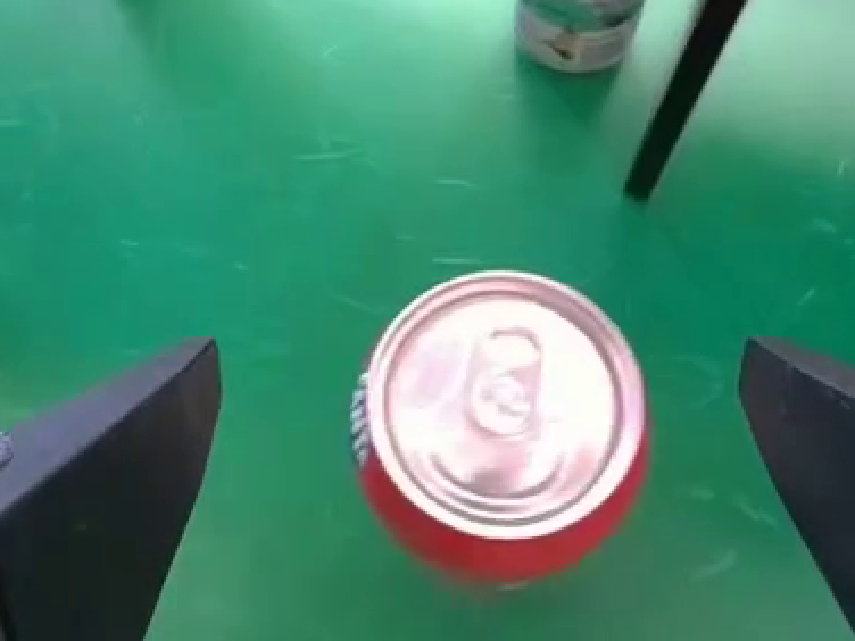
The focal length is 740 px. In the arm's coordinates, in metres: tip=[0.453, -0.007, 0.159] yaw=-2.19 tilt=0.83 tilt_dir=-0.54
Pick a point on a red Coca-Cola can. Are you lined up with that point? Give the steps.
Red Coca-Cola can: at (501, 439)
Going straight down, the gripper lands at: (502, 443)
Gap right in the image ≈ -0.001 m
Gap up in the image ≈ 0.001 m
Image right, in the arm's axes = (cos(yaw), sin(yaw)) = (cos(-2.19), sin(-2.19)) = (-0.580, -0.814)
Image up, in the arm's axes = (-sin(yaw), cos(yaw)) = (0.814, -0.580)
Move = gap right × image right + gap up × image up = -0.001 × (-0.580, -0.814) + 0.001 × (0.814, -0.580) = (0.001, 0.000) m
New position = tip + move = (0.453, -0.007) + (0.001, 0.000) = (0.454, -0.007) m
Distance to move = √(0.001² + 0.000²) = 0.001 m
Lined up (within 0.02 m)? 0.001 < 0.02, so yes
